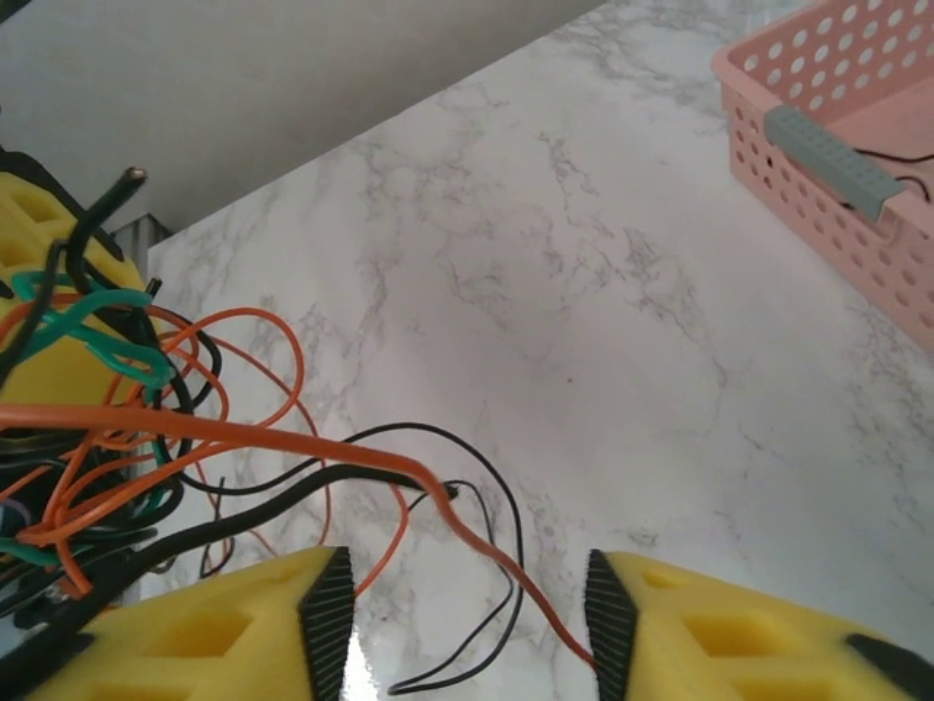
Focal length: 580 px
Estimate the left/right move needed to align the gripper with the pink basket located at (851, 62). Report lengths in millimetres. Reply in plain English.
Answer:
Something like 228 mm right.
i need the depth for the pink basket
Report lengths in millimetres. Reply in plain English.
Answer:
About 343 mm.
